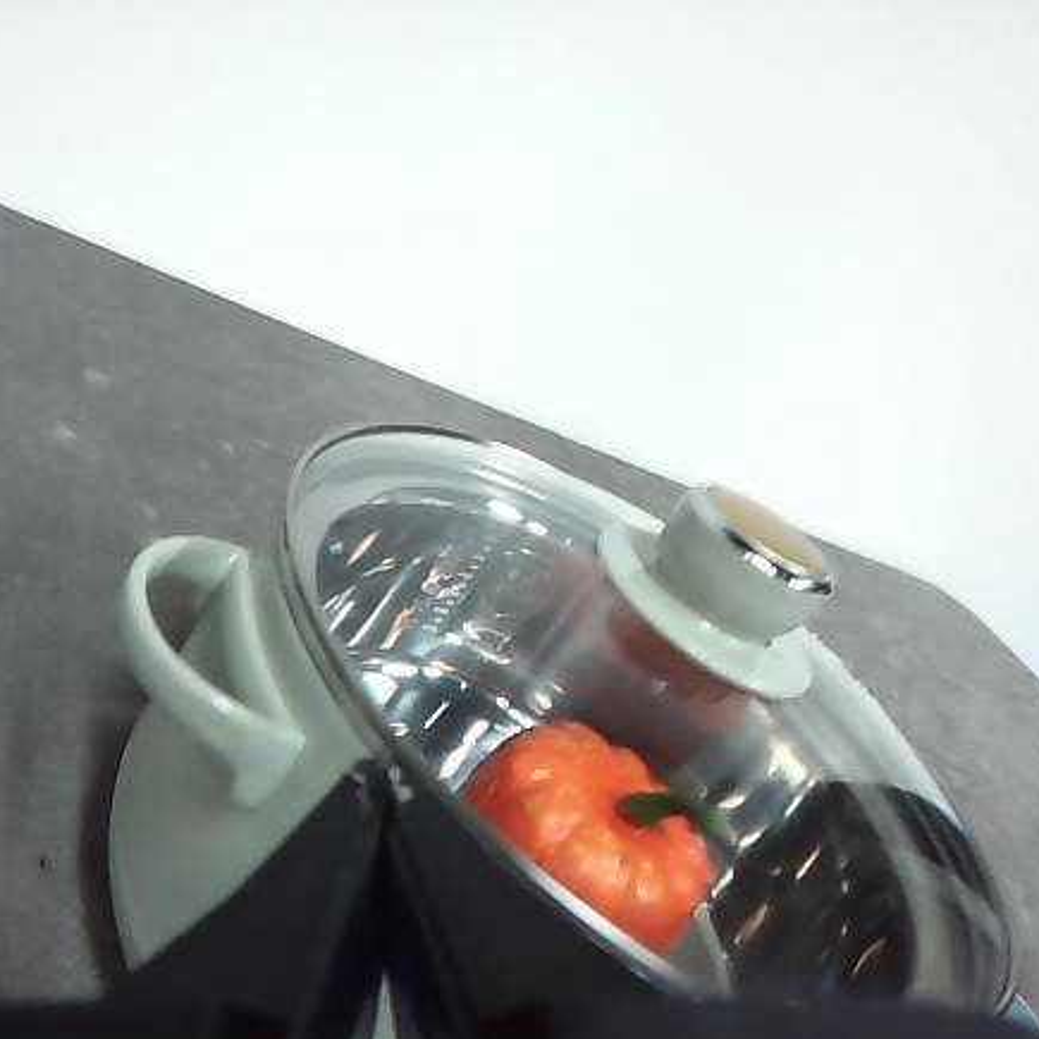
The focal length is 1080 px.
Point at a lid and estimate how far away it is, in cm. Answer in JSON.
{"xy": [488, 598], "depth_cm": 40.5}
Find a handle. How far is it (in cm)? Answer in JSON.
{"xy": [254, 746], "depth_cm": 24.1}
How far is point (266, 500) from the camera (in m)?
0.583
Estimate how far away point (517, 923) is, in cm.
8.9
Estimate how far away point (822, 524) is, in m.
1.078
